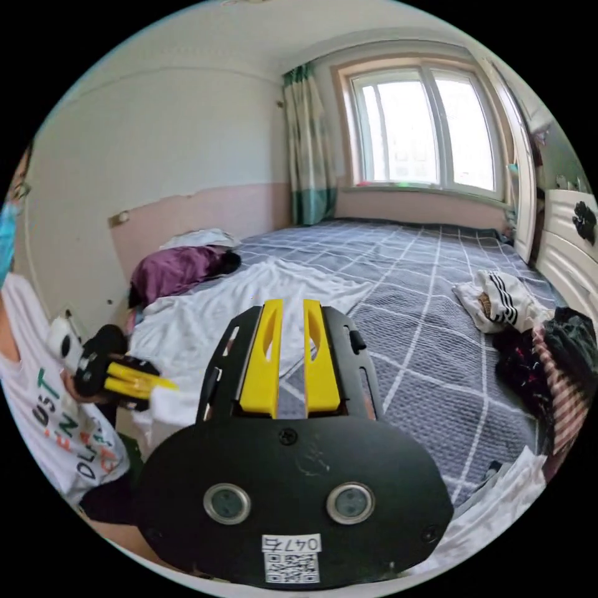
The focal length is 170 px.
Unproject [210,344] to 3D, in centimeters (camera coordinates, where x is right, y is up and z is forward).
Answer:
(-24.3, -11.1, 42.9)

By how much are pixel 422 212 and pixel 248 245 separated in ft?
5.61

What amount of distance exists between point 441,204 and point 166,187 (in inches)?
99.31

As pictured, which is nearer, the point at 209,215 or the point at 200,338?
the point at 200,338

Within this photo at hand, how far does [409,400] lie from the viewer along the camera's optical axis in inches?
9.79

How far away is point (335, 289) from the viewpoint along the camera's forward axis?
609mm

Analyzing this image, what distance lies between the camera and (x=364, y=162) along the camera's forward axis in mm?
1640

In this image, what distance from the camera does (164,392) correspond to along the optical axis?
299mm

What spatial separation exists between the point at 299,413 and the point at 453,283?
2.367ft

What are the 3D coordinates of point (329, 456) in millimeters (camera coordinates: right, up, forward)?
(8, -45, 39)

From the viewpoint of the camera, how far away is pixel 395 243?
1.03 m

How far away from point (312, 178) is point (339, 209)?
19.74 inches

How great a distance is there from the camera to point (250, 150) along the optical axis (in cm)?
142.2

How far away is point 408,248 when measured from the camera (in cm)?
93.5

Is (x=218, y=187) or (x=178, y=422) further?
(x=218, y=187)

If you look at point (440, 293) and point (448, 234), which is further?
point (448, 234)

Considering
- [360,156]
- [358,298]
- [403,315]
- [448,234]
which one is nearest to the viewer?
[403,315]

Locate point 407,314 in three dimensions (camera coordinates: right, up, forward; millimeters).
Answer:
(301, -29, 441)

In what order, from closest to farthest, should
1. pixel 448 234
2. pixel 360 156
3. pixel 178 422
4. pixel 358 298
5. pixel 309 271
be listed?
pixel 178 422 < pixel 358 298 < pixel 309 271 < pixel 448 234 < pixel 360 156

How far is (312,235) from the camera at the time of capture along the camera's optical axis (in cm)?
140.6

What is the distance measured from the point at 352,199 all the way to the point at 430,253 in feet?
4.25

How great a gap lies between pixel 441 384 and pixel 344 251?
834mm

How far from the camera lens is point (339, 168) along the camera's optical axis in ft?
5.41
